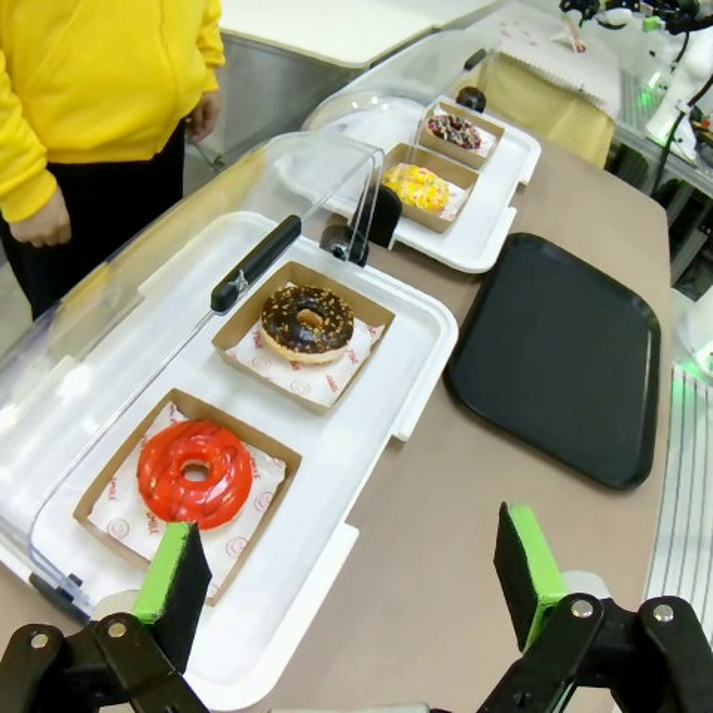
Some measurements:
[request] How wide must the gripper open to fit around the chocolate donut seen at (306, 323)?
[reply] 0.089 meters
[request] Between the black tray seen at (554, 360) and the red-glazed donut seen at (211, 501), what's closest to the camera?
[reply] The red-glazed donut
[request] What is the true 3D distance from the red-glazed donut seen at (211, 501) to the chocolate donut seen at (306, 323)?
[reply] 0.207 meters
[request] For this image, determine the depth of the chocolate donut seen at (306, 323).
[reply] 0.524 meters
